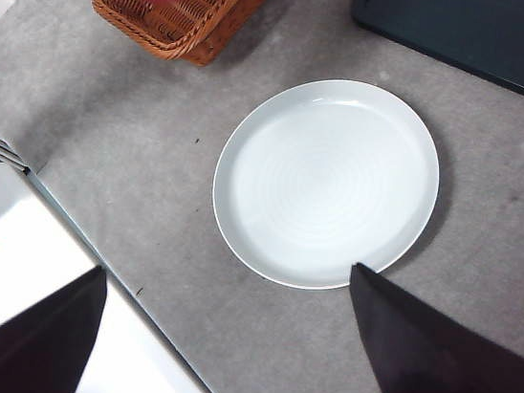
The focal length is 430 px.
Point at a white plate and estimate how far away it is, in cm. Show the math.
Pixel: (326, 185)
Opposite edges: (219, 227), (431, 140)
Size in the image = √((431 − 219)² + (227 − 140)²) = 229 px
Actual size ≈ 18.3 cm
Distance = focal length × actual size / size in the image = 430 × 18.3 / 229 = 34.4 cm
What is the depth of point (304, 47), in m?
0.435
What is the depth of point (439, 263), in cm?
31.0
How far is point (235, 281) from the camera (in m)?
0.366
